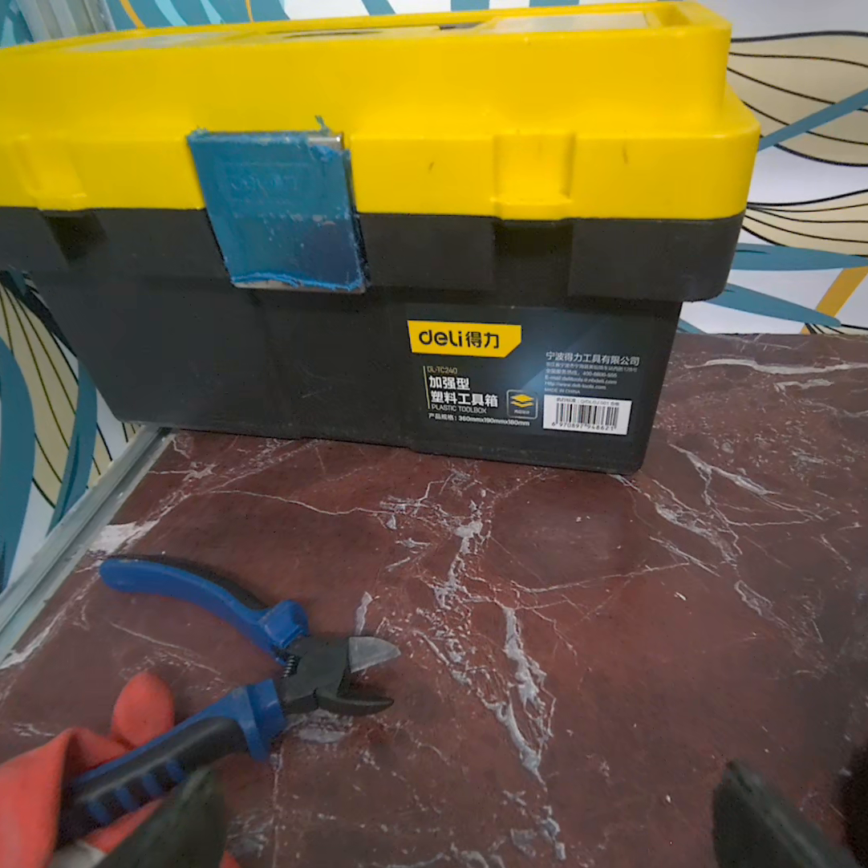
**Question:** Euclidean distance, fingertips → the barcode label at [601, 415]? Answer in centimetres. Roughly is fine.
**Answer:** 20

